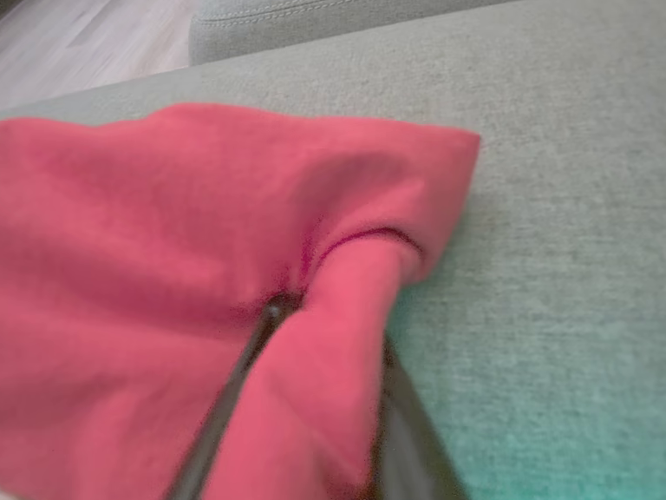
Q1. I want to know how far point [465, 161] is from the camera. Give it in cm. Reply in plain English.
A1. Somewhere near 11.1 centimeters.

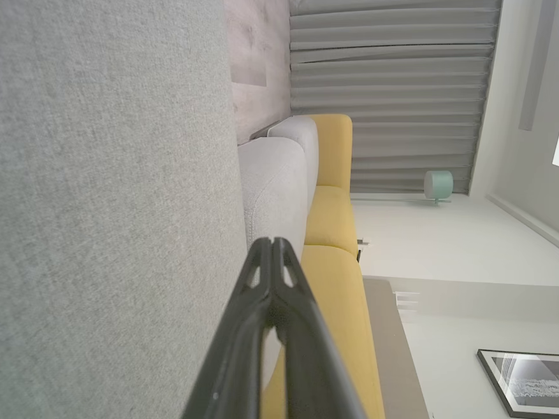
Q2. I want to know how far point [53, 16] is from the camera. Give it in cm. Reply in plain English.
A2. Somewhere near 11.5 centimeters.

